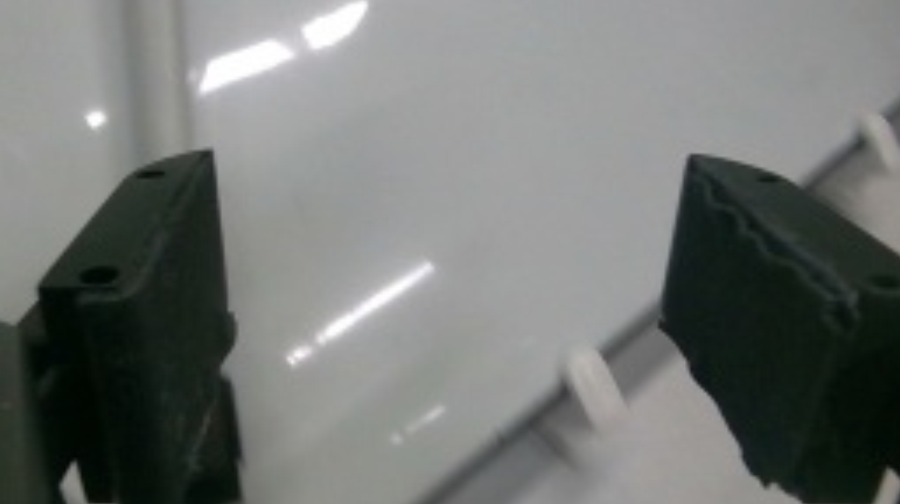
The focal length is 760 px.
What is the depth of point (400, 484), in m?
0.17
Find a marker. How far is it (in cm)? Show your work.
Pixel: (155, 19)
Edges: (122, 13), (182, 8)
Size in pixels = √((182 − 122)² + (13 − 8)²) = 60 px
Physical size ≈ 1.1 cm
Depth = focal length × physical size / size in pixels = 760 × 1.1 / 60 = 13.9 cm
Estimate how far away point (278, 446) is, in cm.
15.3
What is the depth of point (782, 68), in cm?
25.4
